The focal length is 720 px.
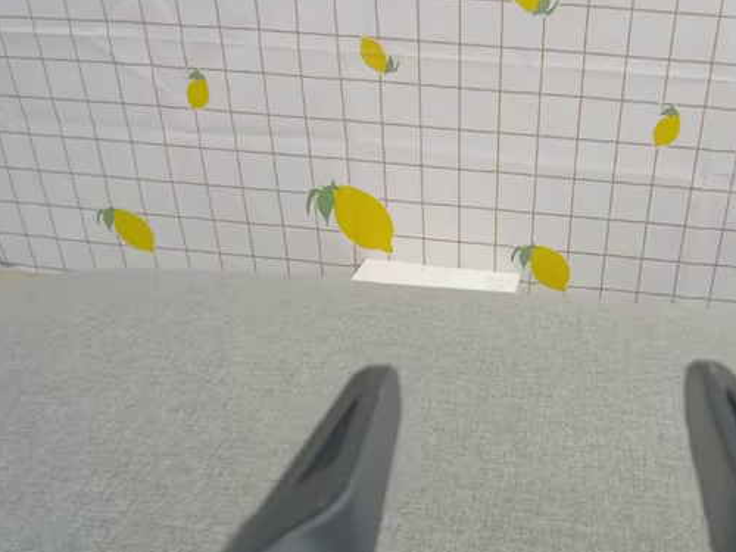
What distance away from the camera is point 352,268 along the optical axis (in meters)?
1.044

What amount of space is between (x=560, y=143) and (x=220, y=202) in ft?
1.568

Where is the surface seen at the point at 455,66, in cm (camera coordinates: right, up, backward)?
(10.8, 25.5, -88.7)

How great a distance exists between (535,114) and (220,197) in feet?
1.482

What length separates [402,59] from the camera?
90.2 centimetres

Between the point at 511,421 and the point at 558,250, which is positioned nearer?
the point at 511,421

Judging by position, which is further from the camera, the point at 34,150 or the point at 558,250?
the point at 34,150

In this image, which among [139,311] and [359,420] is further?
[139,311]

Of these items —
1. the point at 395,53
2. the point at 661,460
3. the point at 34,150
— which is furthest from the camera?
the point at 34,150

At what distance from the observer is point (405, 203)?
0.982 meters

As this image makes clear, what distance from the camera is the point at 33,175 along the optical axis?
113.6 centimetres

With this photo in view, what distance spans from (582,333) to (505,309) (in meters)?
0.053

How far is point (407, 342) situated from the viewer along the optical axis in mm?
391

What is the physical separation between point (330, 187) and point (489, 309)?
603 mm

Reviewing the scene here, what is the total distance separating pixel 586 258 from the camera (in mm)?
938

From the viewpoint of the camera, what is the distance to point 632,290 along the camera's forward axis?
93.2 cm

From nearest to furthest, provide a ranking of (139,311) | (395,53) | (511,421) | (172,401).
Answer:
(511,421) → (172,401) → (139,311) → (395,53)

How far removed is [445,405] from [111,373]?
6.83 inches

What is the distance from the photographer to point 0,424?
356mm

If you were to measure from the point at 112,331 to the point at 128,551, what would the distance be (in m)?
0.180

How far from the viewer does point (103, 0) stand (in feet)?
3.231

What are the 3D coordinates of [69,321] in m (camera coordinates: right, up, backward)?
(-0.170, -0.027, -0.454)

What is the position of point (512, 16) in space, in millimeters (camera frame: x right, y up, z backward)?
(169, 303, -843)
